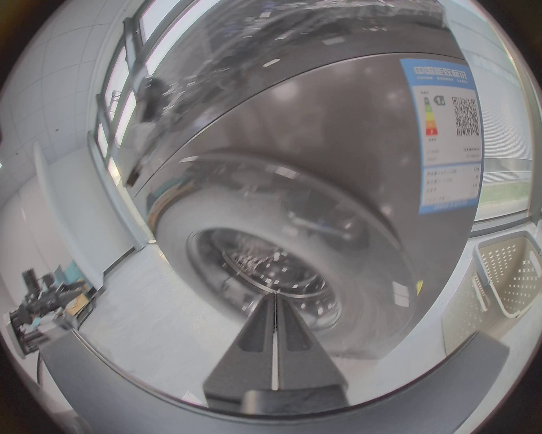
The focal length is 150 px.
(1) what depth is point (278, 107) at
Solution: 88mm
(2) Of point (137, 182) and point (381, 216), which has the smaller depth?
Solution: Point (381, 216)
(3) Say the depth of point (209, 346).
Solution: 541mm
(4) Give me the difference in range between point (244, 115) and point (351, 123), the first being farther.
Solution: 22mm
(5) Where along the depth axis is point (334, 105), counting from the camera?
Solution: 75mm
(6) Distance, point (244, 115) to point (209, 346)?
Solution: 893mm
